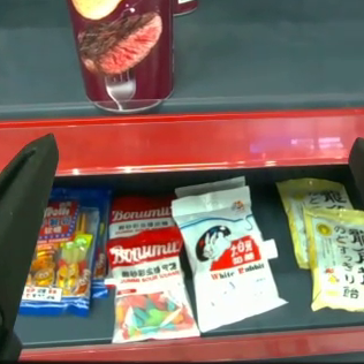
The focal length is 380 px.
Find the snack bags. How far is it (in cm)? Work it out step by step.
Location: (232, 270)
Opposite edges: (200, 185), (243, 319)
Size in pixels = sqrt((243 - 200)^2 + (319 - 185)^2) = 141 px
Real size: about 24.0 cm
Distance = focal length * real size / size in pixels = 380 * 24.0 / 141 = 64.7 cm
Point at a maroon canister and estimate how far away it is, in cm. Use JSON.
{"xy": [120, 28], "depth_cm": 22.0}
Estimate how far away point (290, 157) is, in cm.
27.1
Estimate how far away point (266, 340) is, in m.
0.567
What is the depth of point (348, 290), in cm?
58.8
